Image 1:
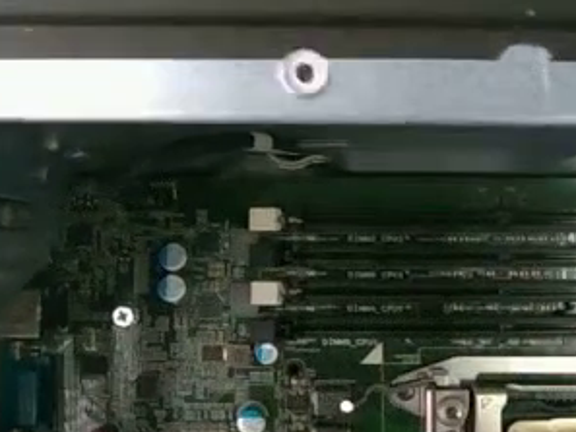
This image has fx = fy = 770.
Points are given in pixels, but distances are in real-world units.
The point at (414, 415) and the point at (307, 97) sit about 16.5 cm from each other.
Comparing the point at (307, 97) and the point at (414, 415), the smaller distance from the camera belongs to the point at (307, 97).
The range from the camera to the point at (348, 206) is 22.6 cm.
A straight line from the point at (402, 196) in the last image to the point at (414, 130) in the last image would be 14.4 cm long.
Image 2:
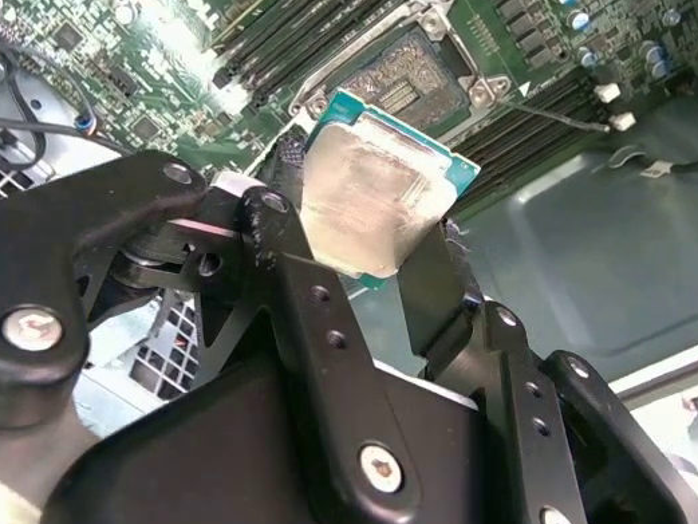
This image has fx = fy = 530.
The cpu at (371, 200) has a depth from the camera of 14.5 cm.
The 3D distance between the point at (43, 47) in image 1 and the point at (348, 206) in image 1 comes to 15.4 cm.
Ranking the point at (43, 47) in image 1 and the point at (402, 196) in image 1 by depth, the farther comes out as the point at (402, 196) in image 1.
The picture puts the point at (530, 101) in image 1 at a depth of 7.9 cm.
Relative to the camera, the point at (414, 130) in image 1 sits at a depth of 8.4 cm.
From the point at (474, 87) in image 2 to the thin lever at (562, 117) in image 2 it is 5.3 cm.
